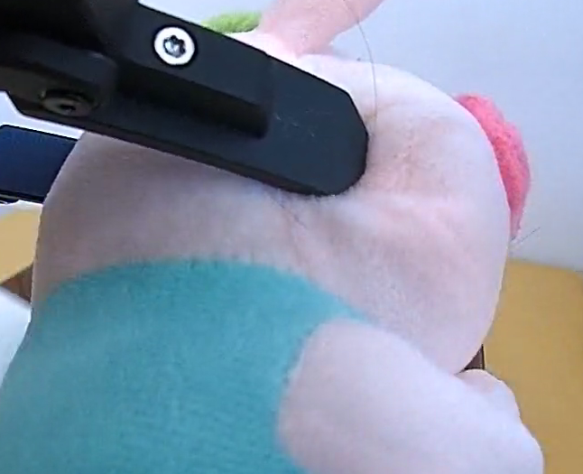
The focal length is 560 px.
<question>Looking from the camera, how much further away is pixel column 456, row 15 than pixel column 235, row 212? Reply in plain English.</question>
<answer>How much farther pixel column 456, row 15 is than pixel column 235, row 212 from the camera: 26.9 inches.</answer>
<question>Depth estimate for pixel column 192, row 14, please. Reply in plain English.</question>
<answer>Along the camera's viewing axis, pixel column 192, row 14 is 33.8 inches out.</answer>
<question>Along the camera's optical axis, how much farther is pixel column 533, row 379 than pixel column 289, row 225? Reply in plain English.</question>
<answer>The range offset of pixel column 533, row 379 beyond pixel column 289, row 225 is 14.5 inches.</answer>
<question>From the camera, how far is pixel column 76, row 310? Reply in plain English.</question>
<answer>The photo places pixel column 76, row 310 at a depth of 3.3 inches.</answer>
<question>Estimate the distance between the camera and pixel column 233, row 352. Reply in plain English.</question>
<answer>In this image, the depth of pixel column 233, row 352 is roughly 2.9 inches.</answer>
